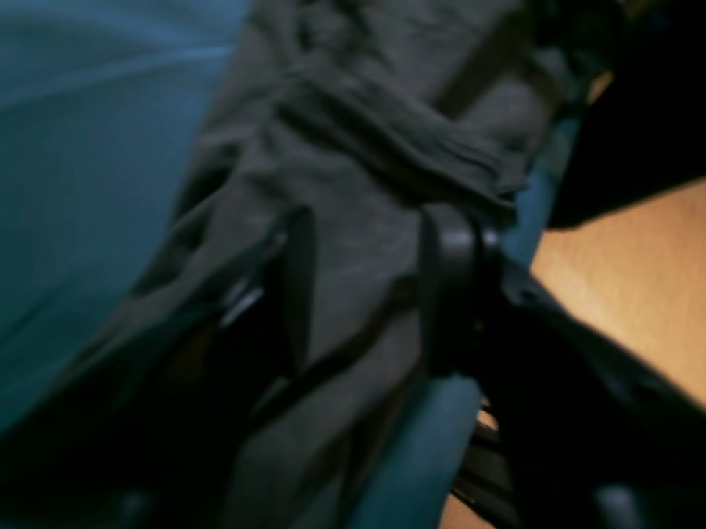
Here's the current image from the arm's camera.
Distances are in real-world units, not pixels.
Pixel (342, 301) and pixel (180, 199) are one hundred two millimetres apart.
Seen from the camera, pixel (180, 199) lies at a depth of two hundred eight millimetres.
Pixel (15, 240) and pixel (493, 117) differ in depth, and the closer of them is pixel (15, 240).
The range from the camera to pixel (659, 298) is one thousand two hundred twelve millimetres.
